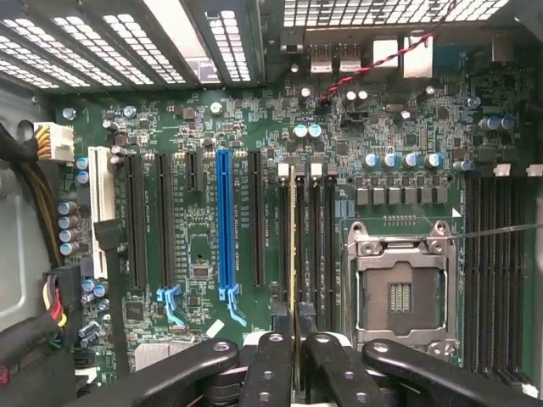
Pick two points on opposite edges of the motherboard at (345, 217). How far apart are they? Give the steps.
True size ≈ 31.4 cm
Opposite edges: (59, 225), (532, 212)
Size in pixels = √((532 − 59)² + (225 − 212)²) = 473 px
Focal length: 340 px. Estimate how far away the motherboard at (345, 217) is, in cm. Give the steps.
Depth = focal length × true size ÷ size in pixels = 340 × 31.4 ÷ 473 = 22.6 cm
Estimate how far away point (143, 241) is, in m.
0.223
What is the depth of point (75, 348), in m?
0.231
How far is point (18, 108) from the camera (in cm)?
20.2
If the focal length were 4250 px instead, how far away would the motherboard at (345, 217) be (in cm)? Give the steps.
Depth = focal length × true size ÷ size in pixels = 4250 × 31.4 ÷ 473 = 282.1 cm
